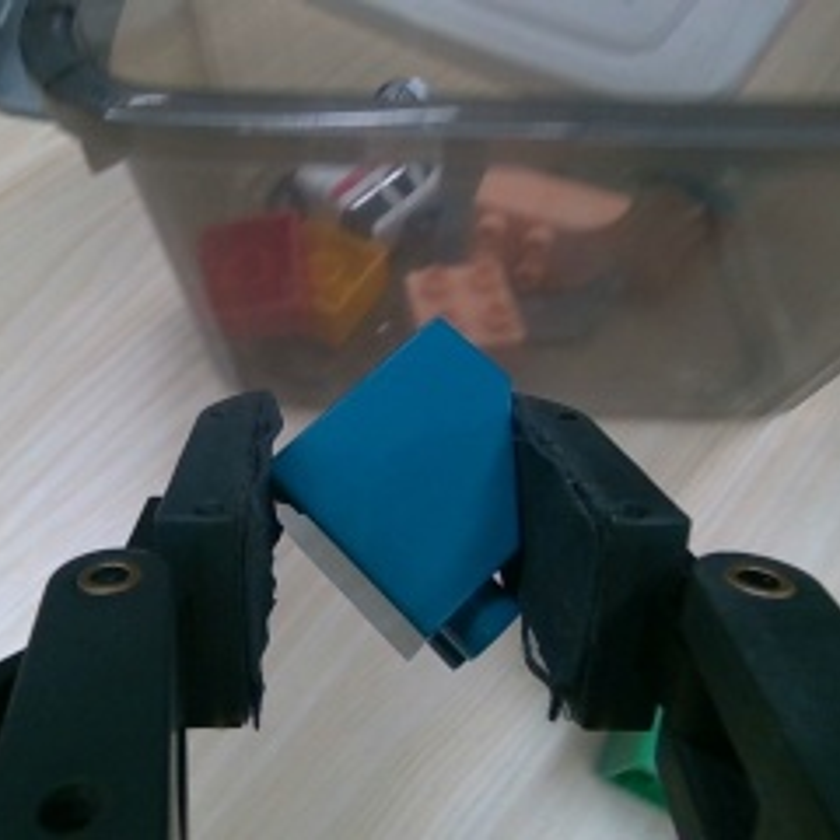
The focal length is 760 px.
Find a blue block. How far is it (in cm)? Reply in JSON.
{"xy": [397, 470], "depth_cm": 10.4}
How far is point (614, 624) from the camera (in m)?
0.08
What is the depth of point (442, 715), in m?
0.20
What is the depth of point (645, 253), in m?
0.17
